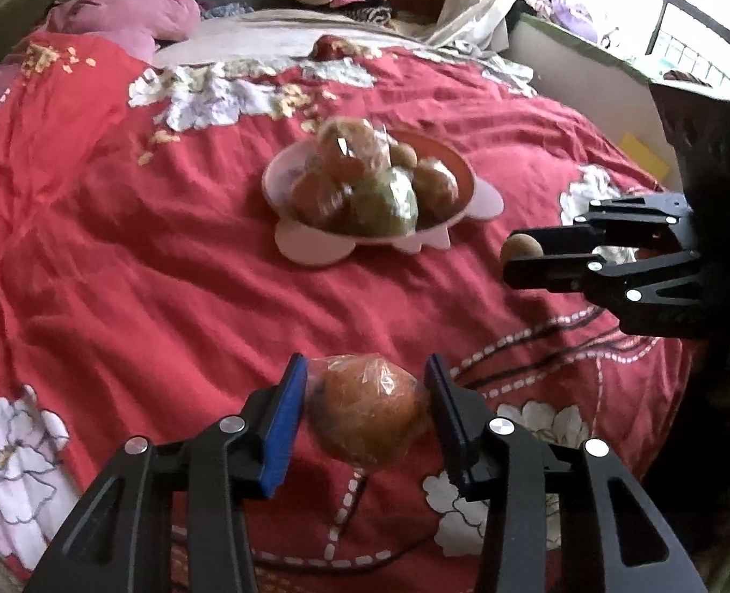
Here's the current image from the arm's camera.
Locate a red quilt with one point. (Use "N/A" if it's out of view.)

(x=113, y=285)

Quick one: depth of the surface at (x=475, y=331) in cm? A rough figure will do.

around 18 cm

